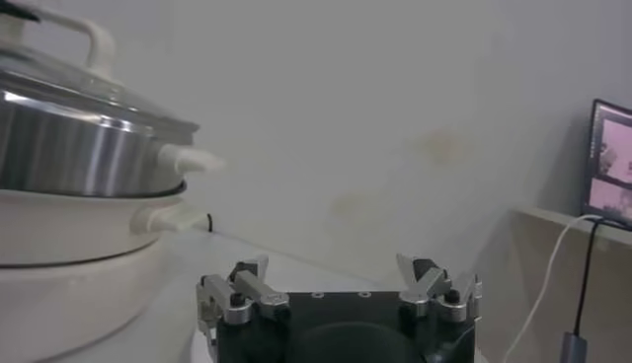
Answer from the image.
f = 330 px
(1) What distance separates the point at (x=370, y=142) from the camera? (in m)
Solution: about 0.700 m
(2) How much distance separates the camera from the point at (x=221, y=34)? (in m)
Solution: about 0.691 m
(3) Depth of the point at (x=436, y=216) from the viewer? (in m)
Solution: about 0.714 m
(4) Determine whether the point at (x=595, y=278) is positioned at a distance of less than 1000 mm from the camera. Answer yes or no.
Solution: yes
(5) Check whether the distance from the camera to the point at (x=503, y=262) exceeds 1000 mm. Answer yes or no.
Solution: no
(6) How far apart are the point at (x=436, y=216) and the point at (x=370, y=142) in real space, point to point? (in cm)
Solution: about 21.9 cm
